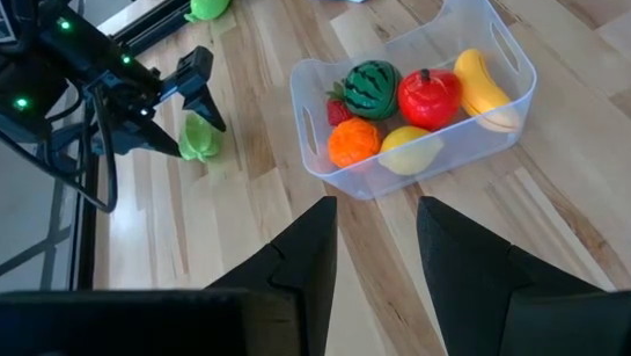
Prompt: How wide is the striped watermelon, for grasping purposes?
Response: Somewhere near 0.049 m.

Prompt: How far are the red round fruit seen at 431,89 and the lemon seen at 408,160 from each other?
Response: 0.068 m

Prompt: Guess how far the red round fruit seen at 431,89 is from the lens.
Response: Close to 0.326 m.

